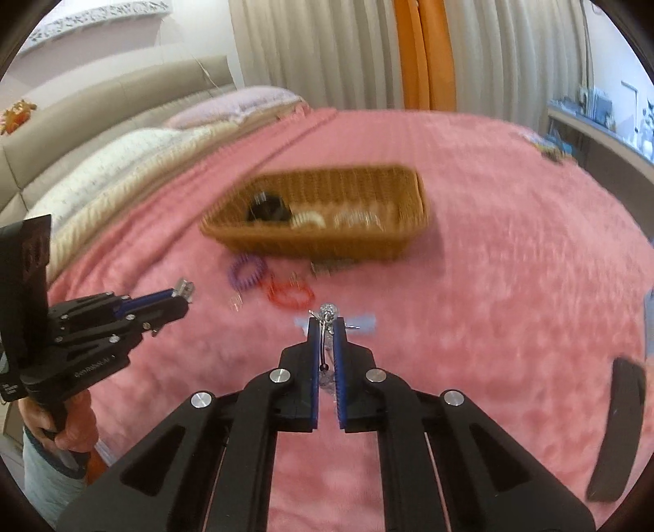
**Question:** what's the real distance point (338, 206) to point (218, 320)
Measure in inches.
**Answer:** 9.6

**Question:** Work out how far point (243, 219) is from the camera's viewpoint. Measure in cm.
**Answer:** 38.5

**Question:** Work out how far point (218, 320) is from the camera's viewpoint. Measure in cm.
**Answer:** 25.9

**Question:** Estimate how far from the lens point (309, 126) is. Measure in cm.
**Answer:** 93.2

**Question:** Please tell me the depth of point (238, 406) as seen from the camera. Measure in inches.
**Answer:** 2.5

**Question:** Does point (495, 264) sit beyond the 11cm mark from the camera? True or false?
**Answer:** true

